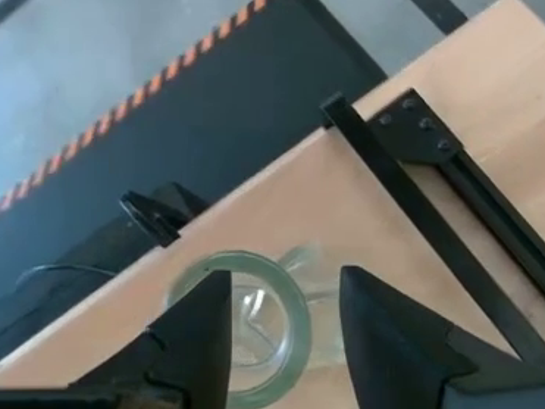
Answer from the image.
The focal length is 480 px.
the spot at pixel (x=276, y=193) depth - 9.6 inches.
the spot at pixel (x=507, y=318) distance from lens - 7.4 inches.
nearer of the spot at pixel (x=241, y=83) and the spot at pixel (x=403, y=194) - The spot at pixel (x=403, y=194).
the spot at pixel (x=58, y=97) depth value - 57.5 inches.
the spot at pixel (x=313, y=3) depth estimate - 52.5 inches.
